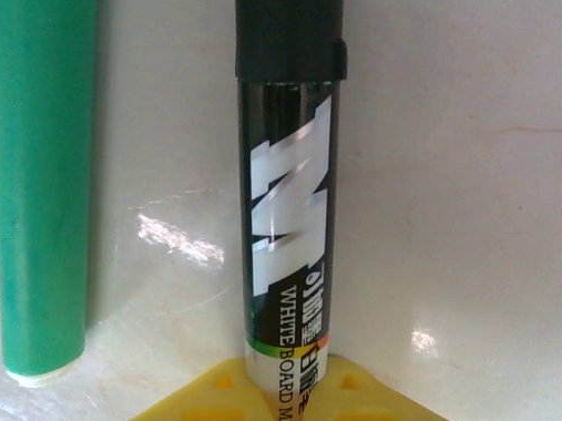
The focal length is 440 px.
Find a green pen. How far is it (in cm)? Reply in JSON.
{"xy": [41, 9], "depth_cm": 6.3}
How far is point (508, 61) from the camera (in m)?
0.066
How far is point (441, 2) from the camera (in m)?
0.064
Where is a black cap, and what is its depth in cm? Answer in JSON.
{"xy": [288, 4], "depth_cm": 5.7}
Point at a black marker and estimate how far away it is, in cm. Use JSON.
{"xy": [290, 64], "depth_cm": 5.9}
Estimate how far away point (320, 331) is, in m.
0.076
